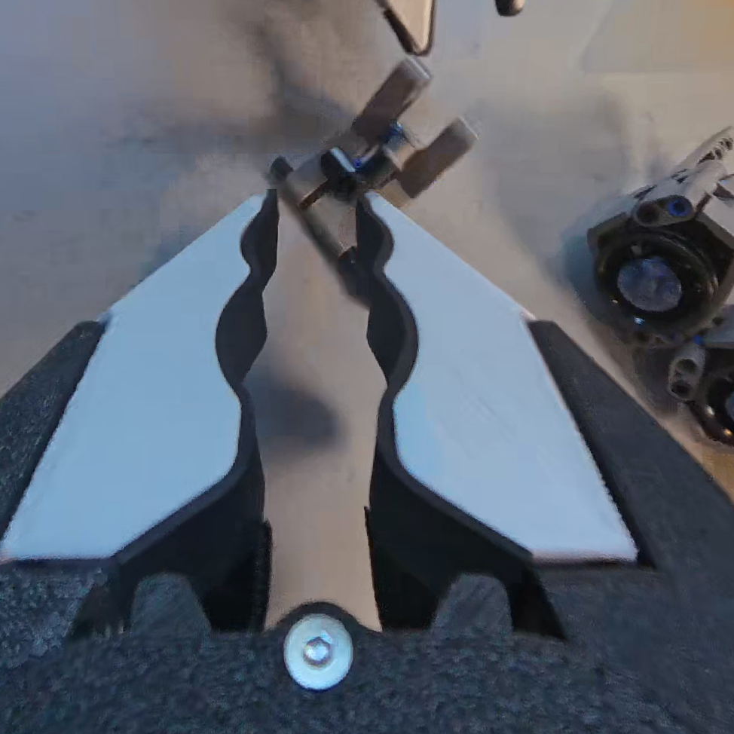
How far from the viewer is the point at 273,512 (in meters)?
0.156

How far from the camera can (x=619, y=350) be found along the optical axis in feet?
0.649

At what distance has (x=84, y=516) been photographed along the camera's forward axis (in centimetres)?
6.8

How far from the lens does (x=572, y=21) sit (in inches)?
8.30

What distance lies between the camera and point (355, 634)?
0.059 m

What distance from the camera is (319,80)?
0.569 ft

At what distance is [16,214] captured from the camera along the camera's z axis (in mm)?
141

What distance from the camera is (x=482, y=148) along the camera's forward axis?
0.190 meters

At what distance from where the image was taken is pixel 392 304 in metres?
0.103
